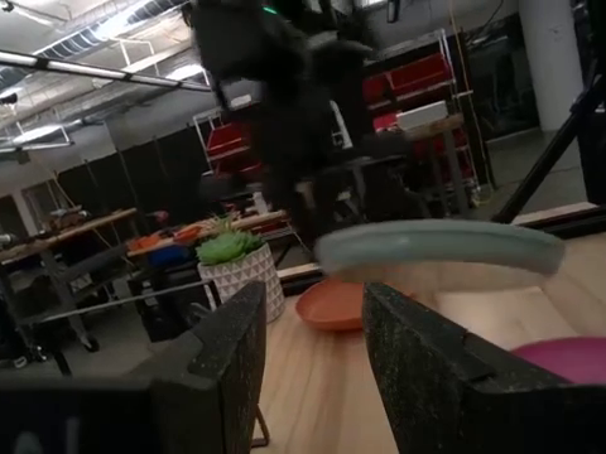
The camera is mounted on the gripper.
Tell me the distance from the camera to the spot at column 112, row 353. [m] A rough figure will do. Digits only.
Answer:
3.3
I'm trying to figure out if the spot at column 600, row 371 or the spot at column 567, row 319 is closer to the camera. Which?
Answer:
spot at column 600, row 371
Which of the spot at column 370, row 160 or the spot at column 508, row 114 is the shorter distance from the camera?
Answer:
spot at column 370, row 160
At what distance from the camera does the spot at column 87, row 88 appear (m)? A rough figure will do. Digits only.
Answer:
5.0
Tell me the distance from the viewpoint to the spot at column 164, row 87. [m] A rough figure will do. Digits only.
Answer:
5.2
